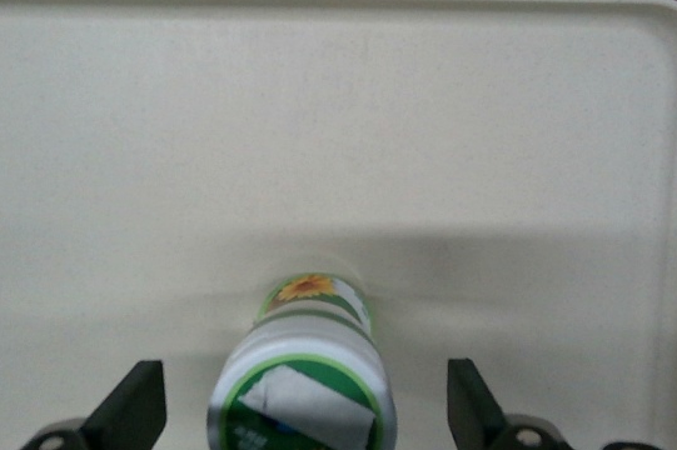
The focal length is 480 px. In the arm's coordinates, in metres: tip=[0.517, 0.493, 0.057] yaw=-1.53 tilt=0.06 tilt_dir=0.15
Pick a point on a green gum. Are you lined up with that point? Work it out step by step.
Green gum: at (305, 403)
Going straight down, the gripper lands at: (308, 363)
Gap right in the image ≈ 0.000 m
Gap up in the image ≈ -0.002 m
Image right, in the arm's axes = (cos(yaw), sin(yaw)) = (cos(-1.53), sin(-1.53)) = (0.041, -0.999)
Image up, in the arm's axes = (-sin(yaw), cos(yaw)) = (0.999, 0.041)
Move = gap right * image right + gap up * image up = 0.000 * (0.041, -0.999) + (-0.002) * (0.999, 0.041) = (-0.002, 0.000) m
Goal = tip + move = (0.517, 0.493) + (-0.002, 0.000) = (0.515, 0.493) m
Distance to move = sqrt((-0.002)^2 + 0.000^2) = 0.002 m
Lined up (within 0.02 m)? 0.002 < 0.02, so yes
